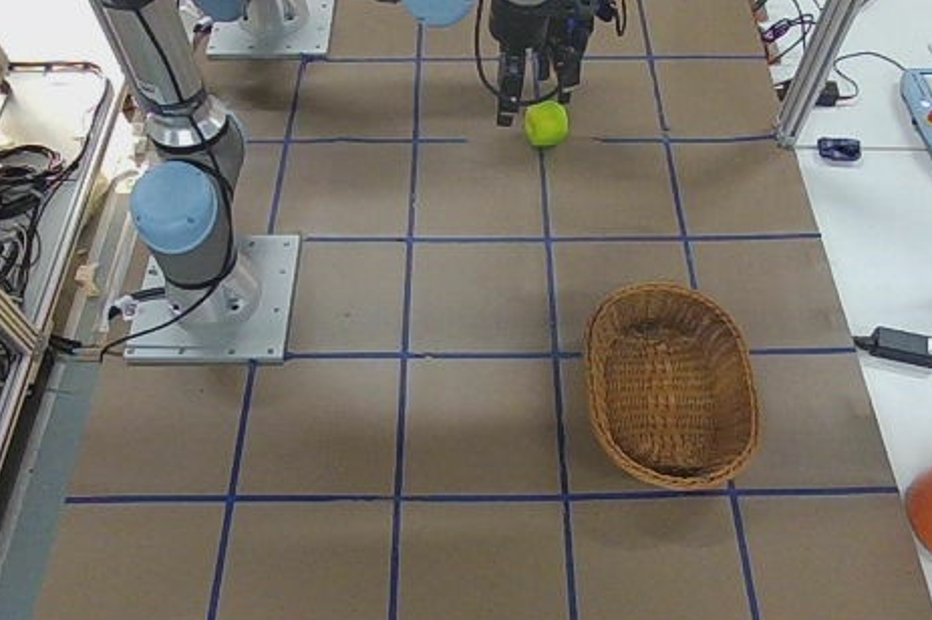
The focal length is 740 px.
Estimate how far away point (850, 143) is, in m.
1.507
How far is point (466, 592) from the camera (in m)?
0.997
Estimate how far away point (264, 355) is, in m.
1.179
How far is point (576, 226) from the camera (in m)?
1.313
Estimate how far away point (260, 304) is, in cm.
121.3
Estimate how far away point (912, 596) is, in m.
0.988
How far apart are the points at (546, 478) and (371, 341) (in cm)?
36.0
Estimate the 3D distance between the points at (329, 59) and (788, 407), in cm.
113.6
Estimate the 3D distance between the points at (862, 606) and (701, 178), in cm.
78.9
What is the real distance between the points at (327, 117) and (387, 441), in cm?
72.2
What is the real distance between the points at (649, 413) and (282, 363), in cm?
57.5
